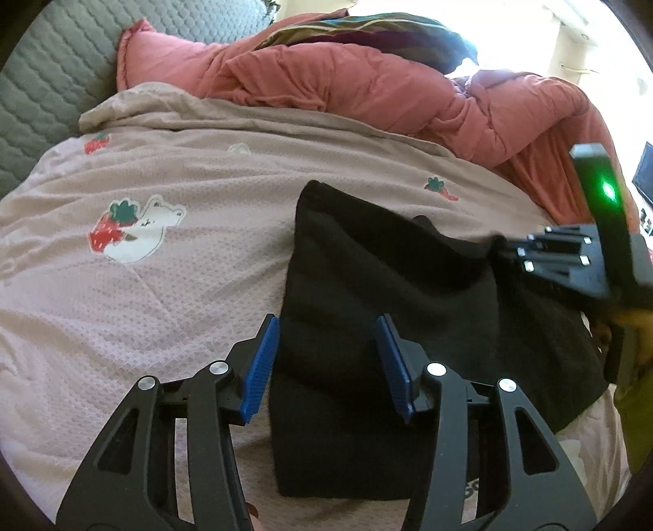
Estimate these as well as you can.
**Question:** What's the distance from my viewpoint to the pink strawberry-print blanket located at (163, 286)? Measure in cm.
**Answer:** It's 14.9 cm away.

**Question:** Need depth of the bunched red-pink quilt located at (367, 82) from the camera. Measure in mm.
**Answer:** Close to 363 mm.

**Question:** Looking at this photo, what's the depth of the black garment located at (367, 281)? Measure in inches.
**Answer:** Its depth is about 6.3 in.

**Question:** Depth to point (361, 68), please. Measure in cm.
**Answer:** I'd say 35.5 cm.

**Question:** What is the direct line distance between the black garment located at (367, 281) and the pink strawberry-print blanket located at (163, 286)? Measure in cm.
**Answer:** Approximately 14.1 cm.

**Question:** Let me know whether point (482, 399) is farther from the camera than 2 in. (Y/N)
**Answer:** Y.

